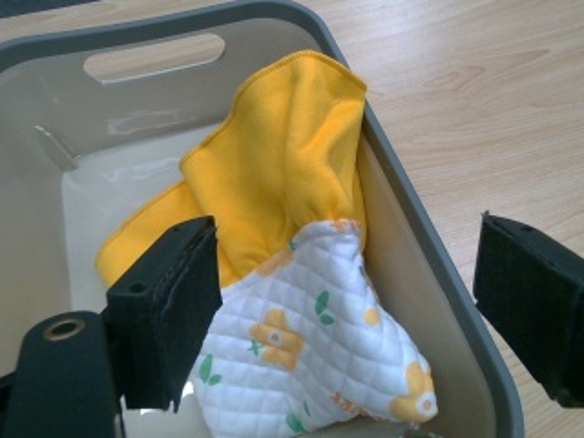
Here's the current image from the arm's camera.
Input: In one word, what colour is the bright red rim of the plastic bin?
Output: Grey
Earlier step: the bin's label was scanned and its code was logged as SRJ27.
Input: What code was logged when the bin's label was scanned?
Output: The code was SRJ27.
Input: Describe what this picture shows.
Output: Yellow fabric and white quilted floral fabric lie in a plastic bin on a wood-grain surface, with dark gripper parts in the foreground.
Input: what is distance of the quilted flower-print cloth located at (322,356) to the camera
(in cm) Round it. Say it as you would aloud.
Output: seventeen centimetres
Input: the depth at the spot at (530,342) in cm? Round it. Say it as you would aloud.
Output: eight centimetres
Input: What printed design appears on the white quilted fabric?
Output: It has a print of flowers and green leaves.
